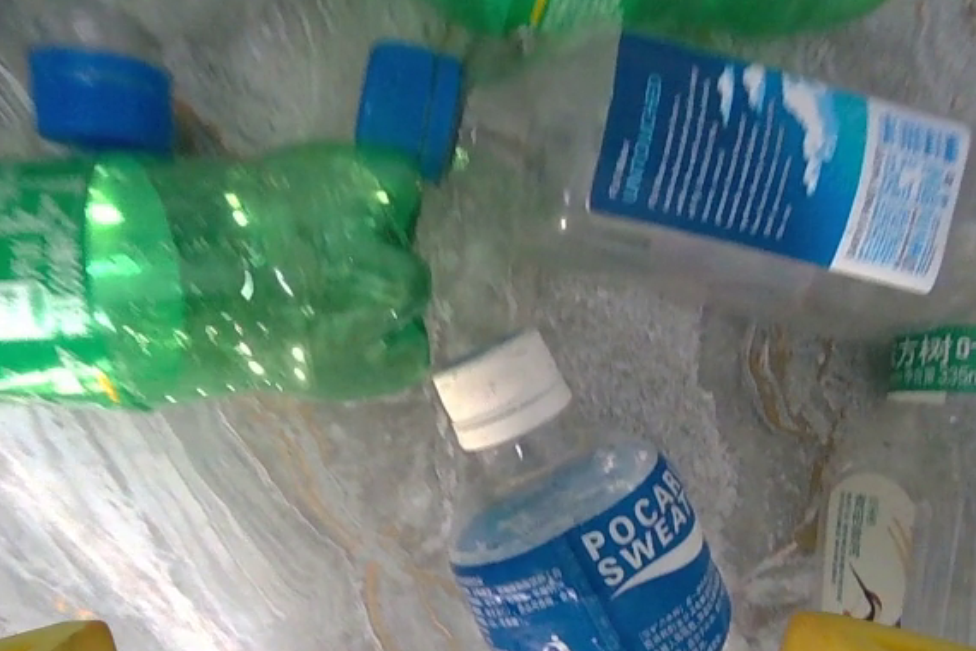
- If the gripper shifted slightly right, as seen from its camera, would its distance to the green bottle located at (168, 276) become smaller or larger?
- larger
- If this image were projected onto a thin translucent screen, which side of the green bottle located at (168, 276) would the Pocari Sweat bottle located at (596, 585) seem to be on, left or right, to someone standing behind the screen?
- left
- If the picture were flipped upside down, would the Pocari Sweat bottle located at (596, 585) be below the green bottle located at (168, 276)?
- no
